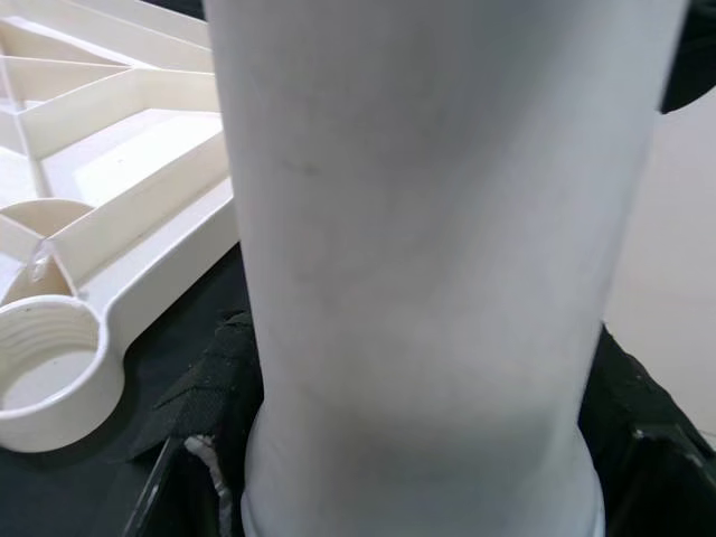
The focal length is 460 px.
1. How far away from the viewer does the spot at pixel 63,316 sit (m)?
0.193
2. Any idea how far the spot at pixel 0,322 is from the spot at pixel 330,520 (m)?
0.190
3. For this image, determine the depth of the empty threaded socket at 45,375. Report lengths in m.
0.186
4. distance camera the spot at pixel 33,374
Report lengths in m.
0.187
